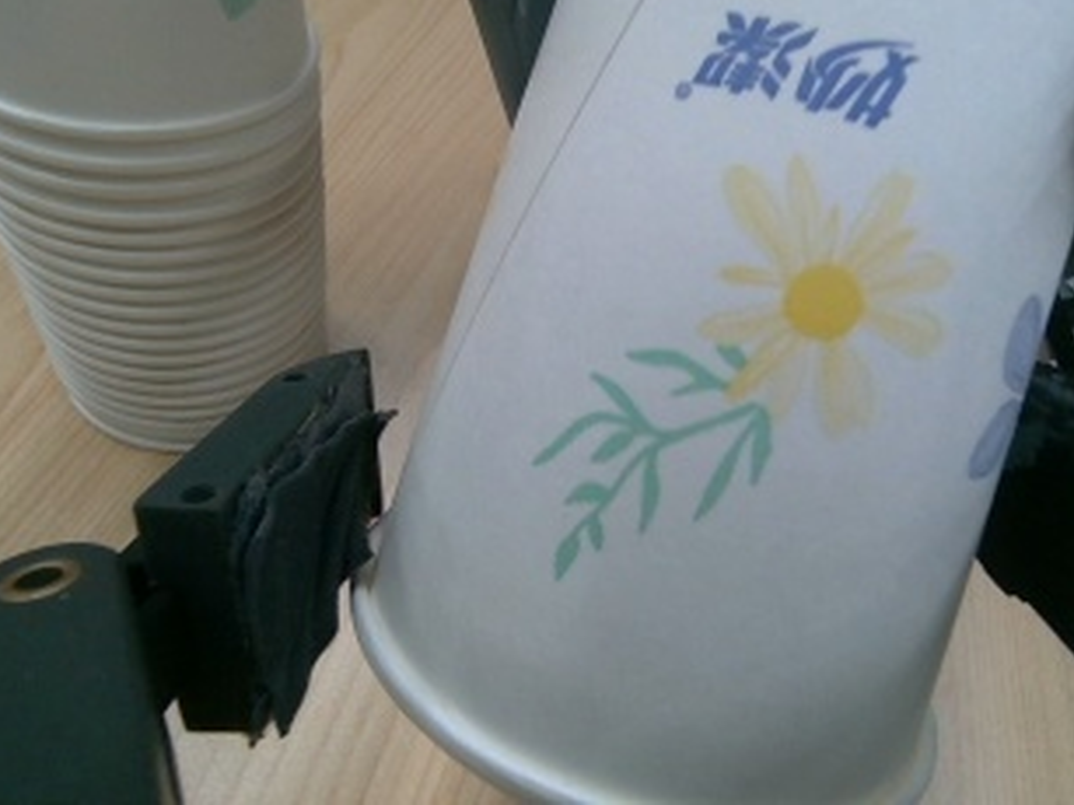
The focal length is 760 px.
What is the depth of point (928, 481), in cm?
6.6
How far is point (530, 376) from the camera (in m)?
0.068
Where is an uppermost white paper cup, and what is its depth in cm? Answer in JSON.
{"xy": [124, 43], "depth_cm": 12.7}
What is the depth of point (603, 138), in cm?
6.6
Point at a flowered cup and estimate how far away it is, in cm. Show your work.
Location: (659, 589)
Edge pixels: (469, 282), (1009, 429)
Apparent size = sqrt((1009 - 469)^2 + (429 - 282)^2) = 560 px
Physical size ≈ 5.2 cm
Depth = focal length * physical size / apparent size = 760 * 5.2 / 560 = 7.1 cm
